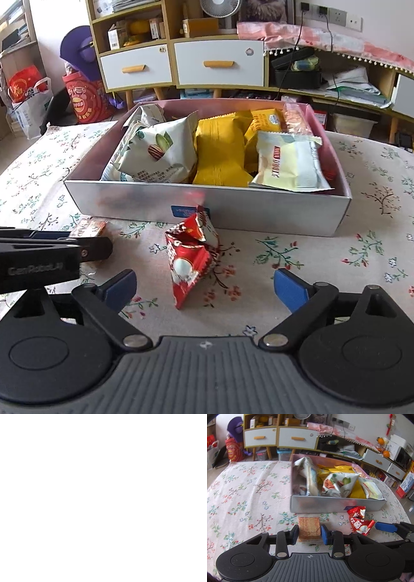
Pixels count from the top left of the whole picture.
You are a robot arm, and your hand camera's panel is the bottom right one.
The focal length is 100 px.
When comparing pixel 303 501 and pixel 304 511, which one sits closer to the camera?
pixel 303 501

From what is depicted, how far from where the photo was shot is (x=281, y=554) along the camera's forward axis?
6.0 cm

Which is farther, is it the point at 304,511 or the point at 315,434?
the point at 315,434

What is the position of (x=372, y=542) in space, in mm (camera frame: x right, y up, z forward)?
(56, -36, 69)

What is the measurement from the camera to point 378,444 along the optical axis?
0.903m

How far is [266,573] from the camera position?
40mm

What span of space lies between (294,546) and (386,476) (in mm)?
1559

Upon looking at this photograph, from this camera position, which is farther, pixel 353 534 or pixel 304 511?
pixel 304 511

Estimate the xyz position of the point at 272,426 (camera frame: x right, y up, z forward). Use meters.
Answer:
(-0.358, 0.732, 0.642)

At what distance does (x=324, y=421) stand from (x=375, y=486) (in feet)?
3.544

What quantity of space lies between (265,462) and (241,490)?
0.517ft

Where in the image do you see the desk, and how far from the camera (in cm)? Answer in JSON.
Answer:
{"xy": [245, 491], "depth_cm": 20.6}

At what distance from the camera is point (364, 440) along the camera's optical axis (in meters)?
0.802

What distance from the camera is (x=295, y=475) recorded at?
264 mm

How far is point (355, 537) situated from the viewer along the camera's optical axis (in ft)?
0.273

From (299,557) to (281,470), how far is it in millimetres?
280

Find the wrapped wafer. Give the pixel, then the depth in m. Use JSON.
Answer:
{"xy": [309, 527], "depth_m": 0.136}

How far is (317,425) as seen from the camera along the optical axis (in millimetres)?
703

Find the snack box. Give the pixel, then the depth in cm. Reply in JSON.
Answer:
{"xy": [336, 504], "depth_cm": 18.3}

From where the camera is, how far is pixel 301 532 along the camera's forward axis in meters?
0.131
